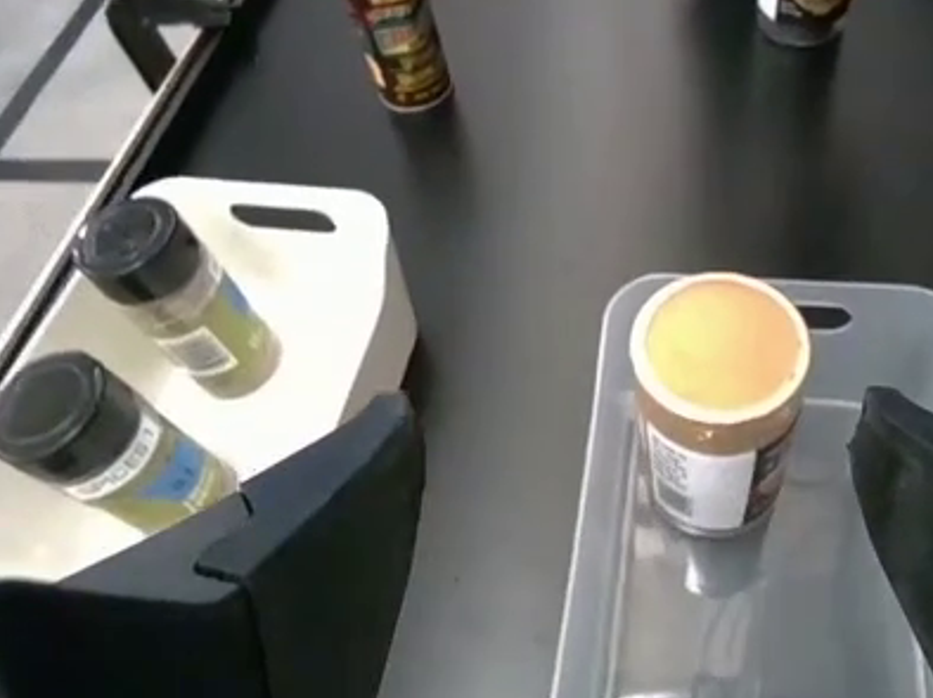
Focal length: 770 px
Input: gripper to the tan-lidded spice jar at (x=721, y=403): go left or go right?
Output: right
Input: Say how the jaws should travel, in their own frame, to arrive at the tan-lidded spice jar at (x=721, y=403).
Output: right 3.8 cm, down 5.8 cm, forward 11.9 cm
